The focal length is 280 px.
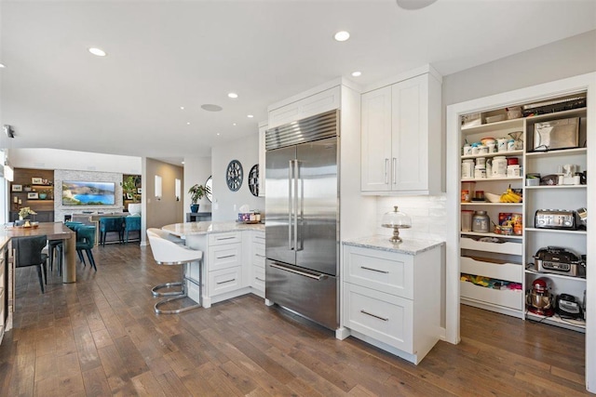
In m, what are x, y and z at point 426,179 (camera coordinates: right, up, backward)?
(1.09, 0.16, -2.37)

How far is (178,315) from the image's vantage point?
3035 millimetres

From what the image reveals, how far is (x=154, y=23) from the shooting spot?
6.07 ft

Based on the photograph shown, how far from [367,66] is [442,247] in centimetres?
175

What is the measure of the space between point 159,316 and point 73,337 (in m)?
0.72

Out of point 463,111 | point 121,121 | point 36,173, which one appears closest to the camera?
point 463,111

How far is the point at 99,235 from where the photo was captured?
303 inches

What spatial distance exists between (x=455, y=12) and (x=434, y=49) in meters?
0.43

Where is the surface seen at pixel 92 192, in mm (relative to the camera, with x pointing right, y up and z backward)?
(-7910, 215, -10789)

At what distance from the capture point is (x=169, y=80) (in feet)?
9.07

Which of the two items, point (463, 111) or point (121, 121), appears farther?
point (121, 121)

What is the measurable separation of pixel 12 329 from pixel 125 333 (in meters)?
1.12

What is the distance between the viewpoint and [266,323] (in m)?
2.88

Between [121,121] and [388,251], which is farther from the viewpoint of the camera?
[121,121]

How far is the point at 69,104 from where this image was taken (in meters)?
3.46

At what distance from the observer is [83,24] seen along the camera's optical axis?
6.11 feet

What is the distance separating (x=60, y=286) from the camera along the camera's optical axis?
4023 millimetres

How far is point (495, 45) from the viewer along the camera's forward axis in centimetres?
209

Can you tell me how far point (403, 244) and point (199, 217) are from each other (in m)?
6.21

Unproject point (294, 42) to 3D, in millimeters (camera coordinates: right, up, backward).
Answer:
(-24, 1162, -2080)

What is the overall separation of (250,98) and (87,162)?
407 inches

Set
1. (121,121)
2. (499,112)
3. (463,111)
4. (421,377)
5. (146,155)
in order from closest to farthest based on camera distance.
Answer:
(421,377) → (463,111) → (499,112) → (121,121) → (146,155)

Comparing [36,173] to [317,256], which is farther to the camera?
[36,173]
